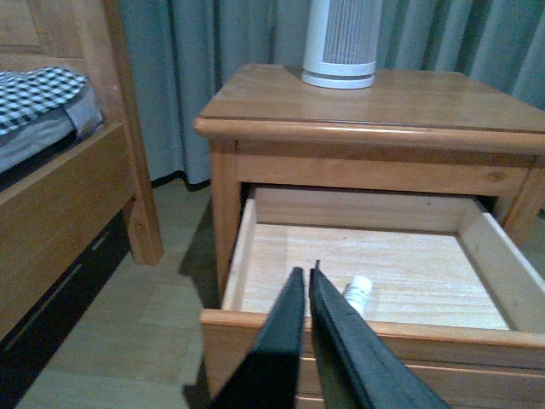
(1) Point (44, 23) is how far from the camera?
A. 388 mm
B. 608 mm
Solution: B
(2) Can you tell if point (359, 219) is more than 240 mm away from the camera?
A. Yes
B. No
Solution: A
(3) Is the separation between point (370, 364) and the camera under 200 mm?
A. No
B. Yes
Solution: B
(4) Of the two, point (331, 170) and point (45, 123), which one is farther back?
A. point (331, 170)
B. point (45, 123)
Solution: B
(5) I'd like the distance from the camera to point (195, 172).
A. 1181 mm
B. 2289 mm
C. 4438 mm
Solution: A
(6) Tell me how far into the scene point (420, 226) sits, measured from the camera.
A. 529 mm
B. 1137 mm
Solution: A
